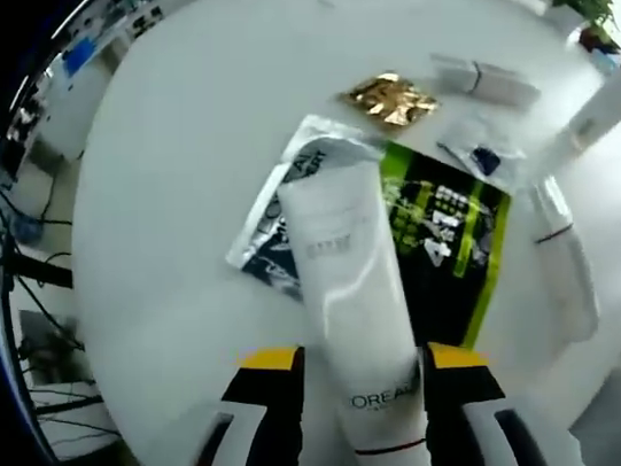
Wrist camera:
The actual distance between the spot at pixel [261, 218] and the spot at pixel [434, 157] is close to 12.3 centimetres.
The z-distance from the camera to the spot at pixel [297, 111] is 17.6 centimetres.
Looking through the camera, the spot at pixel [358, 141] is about 15.7 centimetres away.
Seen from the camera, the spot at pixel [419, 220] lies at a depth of 13.3 centimetres.
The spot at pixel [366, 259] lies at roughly 11.3 centimetres from the camera.
